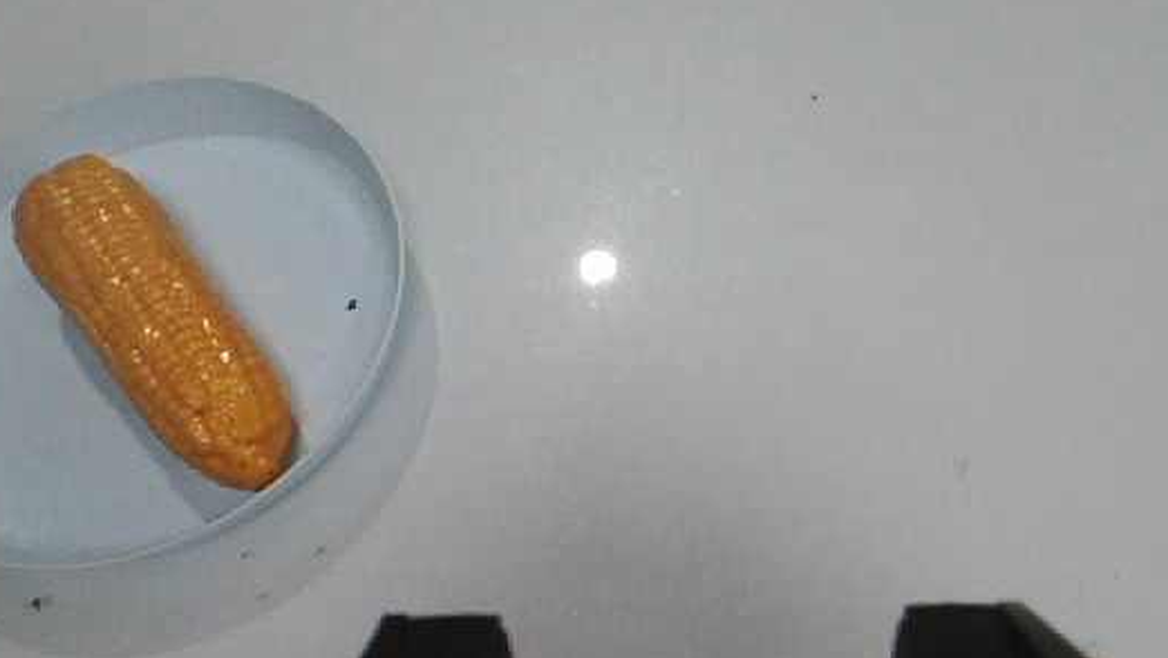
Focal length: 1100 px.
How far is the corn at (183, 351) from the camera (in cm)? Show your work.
True span ~ 12.7 cm
Edge pixels: (47, 173), (278, 476)
Span in the image = sqrt((278 - 47)**2 + (476 - 173)**2) = 381 px
Distance from the camera = focal length * true span / span in the image = 1100 * 12.7 / 381 = 36.7 cm
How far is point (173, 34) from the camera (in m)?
0.44
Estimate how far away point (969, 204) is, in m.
0.38
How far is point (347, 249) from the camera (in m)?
0.39
